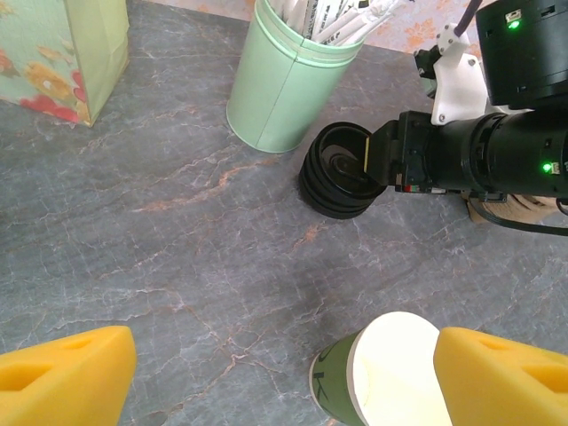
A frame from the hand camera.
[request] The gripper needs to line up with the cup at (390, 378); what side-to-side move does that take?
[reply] right 2.9 inches
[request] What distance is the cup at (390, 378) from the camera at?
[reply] ~9.3 inches
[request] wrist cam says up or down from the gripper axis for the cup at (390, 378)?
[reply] down
